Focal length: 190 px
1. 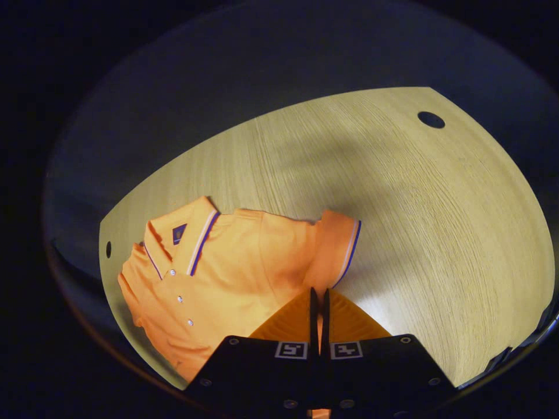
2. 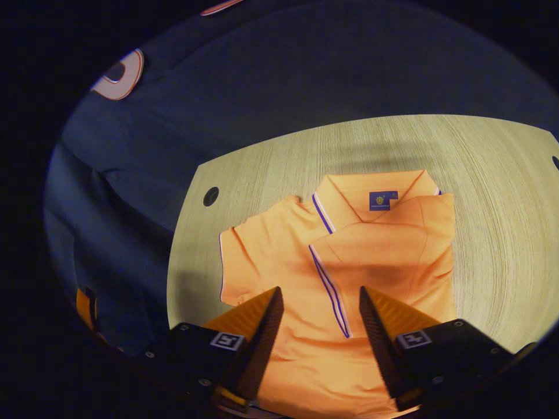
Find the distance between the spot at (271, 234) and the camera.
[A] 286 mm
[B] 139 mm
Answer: [A] 286 mm
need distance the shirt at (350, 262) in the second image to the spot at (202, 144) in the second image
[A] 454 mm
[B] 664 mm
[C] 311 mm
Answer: [A] 454 mm
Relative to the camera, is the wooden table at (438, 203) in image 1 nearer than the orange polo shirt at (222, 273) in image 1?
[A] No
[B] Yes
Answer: [B] Yes
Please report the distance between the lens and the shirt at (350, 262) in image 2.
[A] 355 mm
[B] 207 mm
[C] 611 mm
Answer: [B] 207 mm
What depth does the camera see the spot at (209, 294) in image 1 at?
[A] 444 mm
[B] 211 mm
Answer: [B] 211 mm
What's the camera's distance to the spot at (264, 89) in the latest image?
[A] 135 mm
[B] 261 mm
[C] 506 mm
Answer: [B] 261 mm
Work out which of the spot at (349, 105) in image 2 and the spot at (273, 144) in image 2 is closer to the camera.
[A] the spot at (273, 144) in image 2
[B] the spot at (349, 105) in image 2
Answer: [B] the spot at (349, 105) in image 2
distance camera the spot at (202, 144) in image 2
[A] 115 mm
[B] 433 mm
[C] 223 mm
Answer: [B] 433 mm
